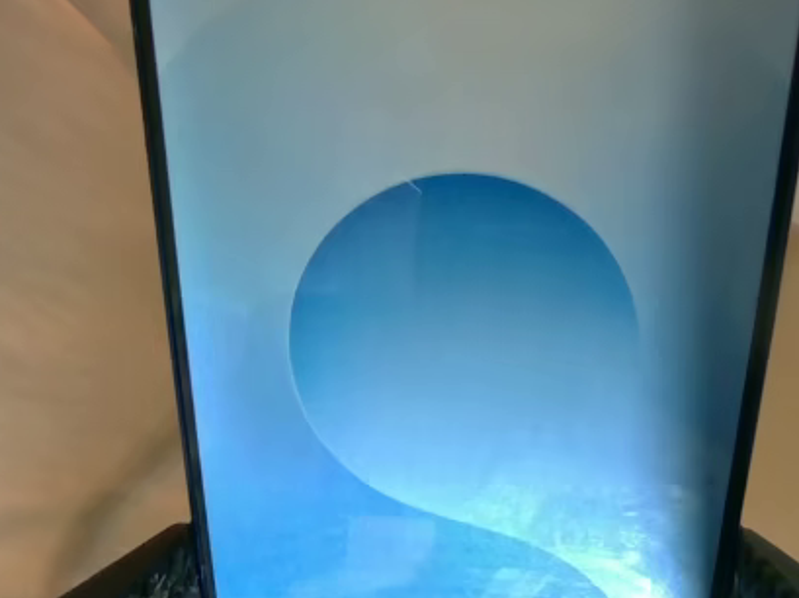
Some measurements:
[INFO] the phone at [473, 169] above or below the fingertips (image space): above
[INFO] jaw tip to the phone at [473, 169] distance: 57 millimetres
